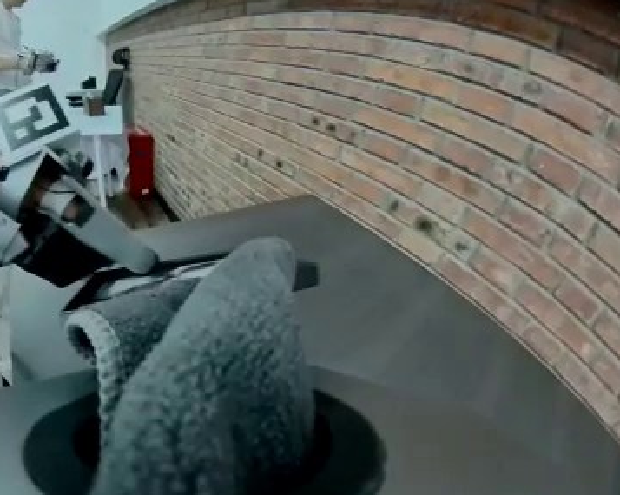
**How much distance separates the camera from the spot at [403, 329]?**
about 48.8 cm

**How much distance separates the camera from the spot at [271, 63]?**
about 79.8 cm

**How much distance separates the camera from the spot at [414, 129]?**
about 61.4 cm

